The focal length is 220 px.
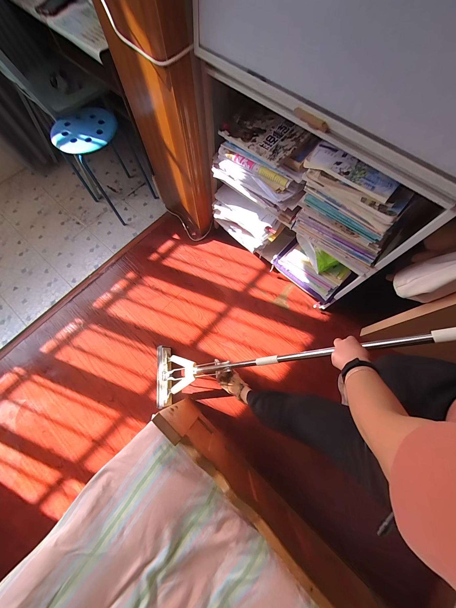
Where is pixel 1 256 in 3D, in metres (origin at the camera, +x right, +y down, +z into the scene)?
(-1.499, -0.316, 1.465)

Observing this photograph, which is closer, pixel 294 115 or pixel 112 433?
pixel 294 115

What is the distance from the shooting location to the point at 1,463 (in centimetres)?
103.9

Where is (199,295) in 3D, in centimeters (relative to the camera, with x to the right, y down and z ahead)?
(-16.3, -4.6, 127.4)

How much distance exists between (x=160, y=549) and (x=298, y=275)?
106.9cm

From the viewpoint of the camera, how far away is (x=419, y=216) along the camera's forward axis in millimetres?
745

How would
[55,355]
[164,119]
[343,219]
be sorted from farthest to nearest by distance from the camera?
1. [55,355]
2. [164,119]
3. [343,219]

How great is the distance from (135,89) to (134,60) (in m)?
0.140

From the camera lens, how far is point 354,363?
1.459 feet

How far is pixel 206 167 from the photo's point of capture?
3.284 feet

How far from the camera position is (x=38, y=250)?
1.460 meters

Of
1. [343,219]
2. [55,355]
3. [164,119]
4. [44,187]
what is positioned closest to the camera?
[343,219]

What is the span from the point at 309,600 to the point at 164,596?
34.5cm

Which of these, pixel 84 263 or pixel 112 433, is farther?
pixel 84 263

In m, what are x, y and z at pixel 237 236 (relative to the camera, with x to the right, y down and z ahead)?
(0.051, -0.377, 1.246)

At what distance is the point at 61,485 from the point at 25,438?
0.290 meters

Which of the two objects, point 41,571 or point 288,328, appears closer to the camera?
point 41,571

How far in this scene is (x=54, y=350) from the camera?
1203 mm

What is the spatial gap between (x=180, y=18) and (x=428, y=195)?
805 mm

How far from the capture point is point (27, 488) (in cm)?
100.3

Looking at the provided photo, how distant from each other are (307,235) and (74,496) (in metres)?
1.497

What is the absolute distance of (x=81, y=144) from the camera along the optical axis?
3.547ft

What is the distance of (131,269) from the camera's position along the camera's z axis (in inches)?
53.55
